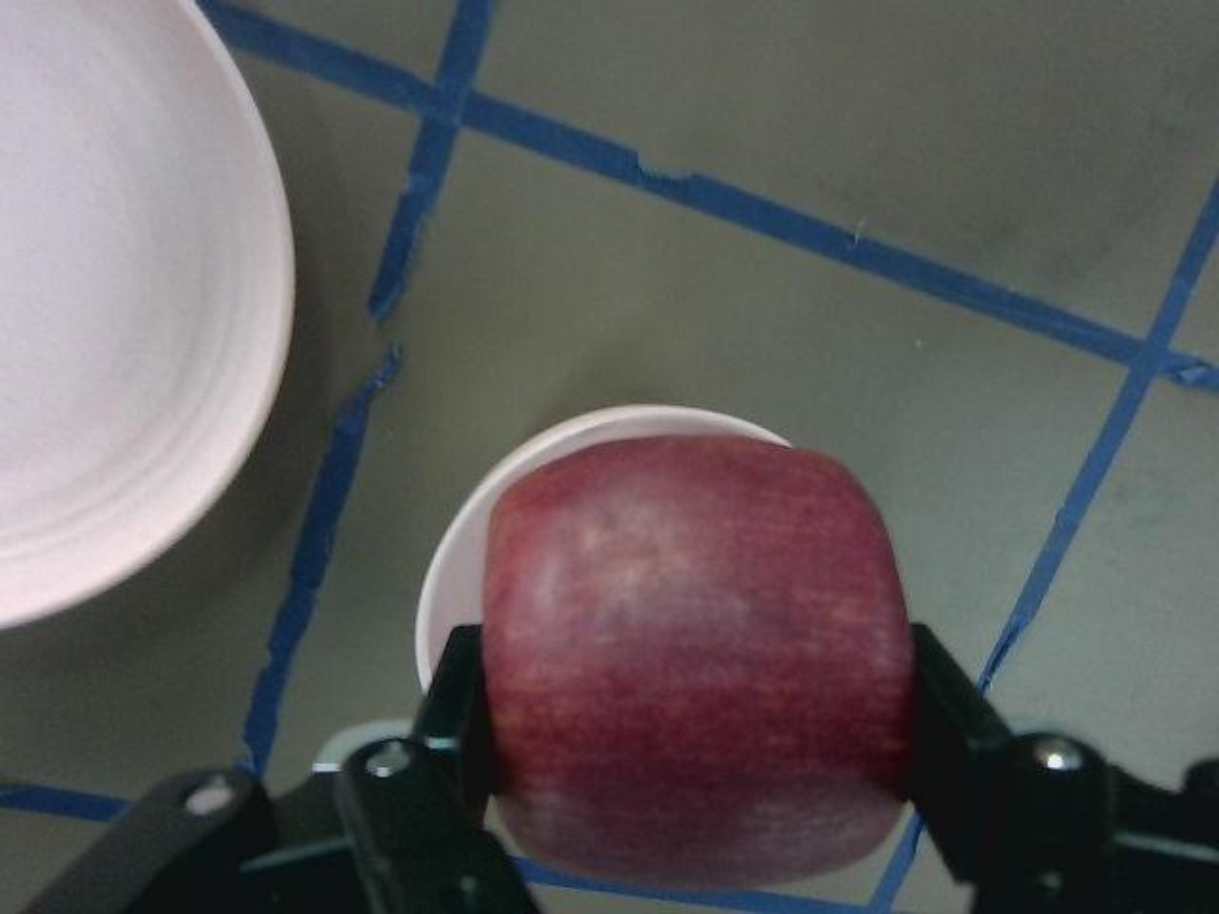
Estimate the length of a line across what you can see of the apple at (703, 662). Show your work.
Real size ≈ 6.3 cm
Edge pixels: (484, 662), (911, 662)
Size in the image = 911 - 484 = 427 px
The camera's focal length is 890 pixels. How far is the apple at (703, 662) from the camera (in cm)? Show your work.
Distance = focal length × real size / size in the image = 890 × 6.3 / 427 = 13.1 cm
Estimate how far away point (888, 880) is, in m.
0.345
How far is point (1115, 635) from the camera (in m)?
0.331
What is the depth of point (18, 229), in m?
0.224
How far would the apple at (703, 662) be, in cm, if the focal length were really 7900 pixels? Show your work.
Distance = focal length × real size / size in the image = 7900 × 6.3 / 427 = 116.6 cm
